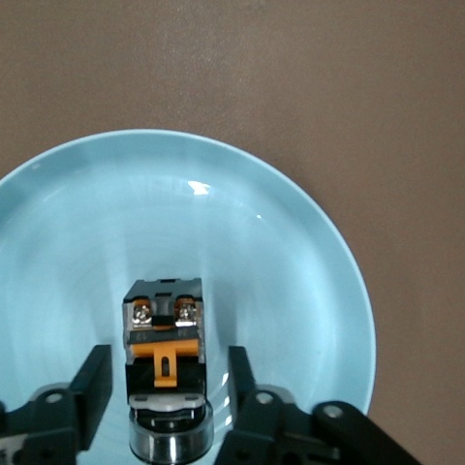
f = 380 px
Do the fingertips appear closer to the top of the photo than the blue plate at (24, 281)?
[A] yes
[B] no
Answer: [B]
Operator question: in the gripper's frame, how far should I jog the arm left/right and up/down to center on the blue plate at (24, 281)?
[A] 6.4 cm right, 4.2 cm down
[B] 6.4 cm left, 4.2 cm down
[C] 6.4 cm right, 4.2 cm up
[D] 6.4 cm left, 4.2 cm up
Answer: [D]
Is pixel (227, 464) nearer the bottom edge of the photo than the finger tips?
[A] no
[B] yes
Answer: [B]
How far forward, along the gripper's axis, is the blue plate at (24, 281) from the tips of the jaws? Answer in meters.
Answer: 0.005 m.
